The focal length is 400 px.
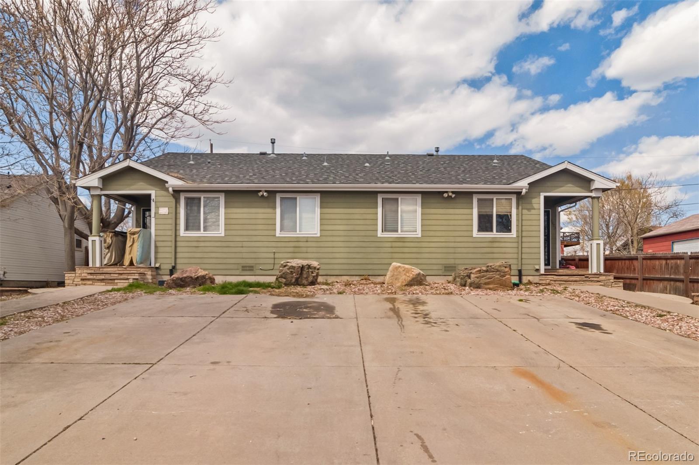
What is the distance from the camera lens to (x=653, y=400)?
399 cm

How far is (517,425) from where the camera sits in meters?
3.45

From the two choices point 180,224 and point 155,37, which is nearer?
point 180,224

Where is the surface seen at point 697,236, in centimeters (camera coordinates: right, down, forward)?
(1855, 22, 2155)

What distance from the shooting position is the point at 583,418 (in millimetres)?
3582

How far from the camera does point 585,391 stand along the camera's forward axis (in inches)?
164

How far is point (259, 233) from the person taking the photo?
1231 centimetres

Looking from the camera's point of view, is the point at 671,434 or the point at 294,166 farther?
the point at 294,166

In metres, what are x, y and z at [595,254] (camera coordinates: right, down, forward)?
(7.55, 0.68, 12.38)

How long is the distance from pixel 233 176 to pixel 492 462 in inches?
458

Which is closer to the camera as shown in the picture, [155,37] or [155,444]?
[155,444]

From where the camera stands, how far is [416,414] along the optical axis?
363 centimetres

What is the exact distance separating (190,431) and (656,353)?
5.86 metres

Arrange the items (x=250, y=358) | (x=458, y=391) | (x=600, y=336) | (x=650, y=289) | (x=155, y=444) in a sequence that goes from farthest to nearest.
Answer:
(x=650, y=289) → (x=600, y=336) → (x=250, y=358) → (x=458, y=391) → (x=155, y=444)

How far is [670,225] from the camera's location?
25172mm

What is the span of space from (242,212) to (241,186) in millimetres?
828

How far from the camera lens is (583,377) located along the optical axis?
4539mm

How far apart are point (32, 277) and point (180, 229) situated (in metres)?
10.8

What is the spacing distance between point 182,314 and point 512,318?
6044 millimetres

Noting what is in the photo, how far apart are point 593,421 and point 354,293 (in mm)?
6658

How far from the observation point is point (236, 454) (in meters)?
2.96

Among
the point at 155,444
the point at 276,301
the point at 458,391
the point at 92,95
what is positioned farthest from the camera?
the point at 92,95

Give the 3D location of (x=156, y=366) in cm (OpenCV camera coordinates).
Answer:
(-228, 158, 477)
